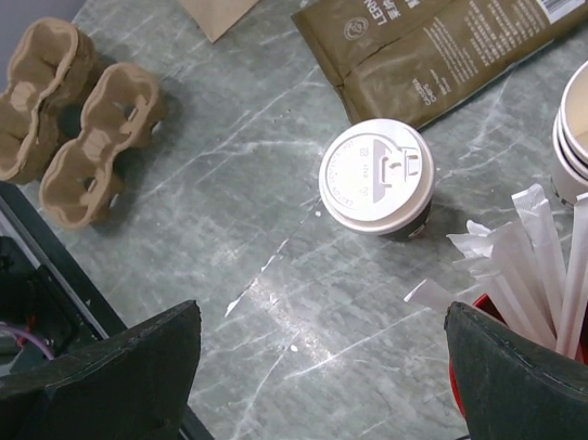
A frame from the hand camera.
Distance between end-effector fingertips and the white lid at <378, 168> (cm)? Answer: 19.1
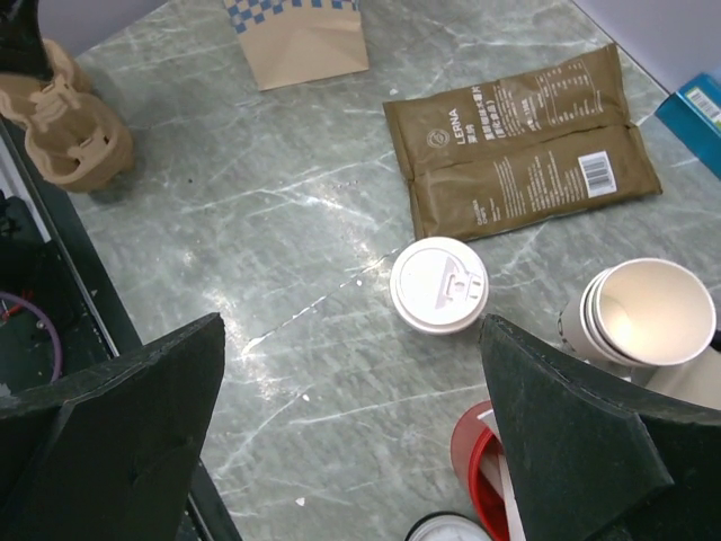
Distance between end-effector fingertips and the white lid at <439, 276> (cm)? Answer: 25.8
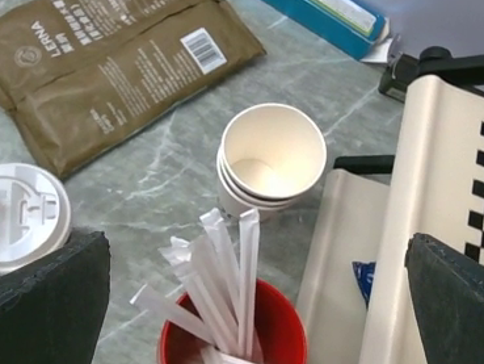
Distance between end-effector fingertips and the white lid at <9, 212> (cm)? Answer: 32.0
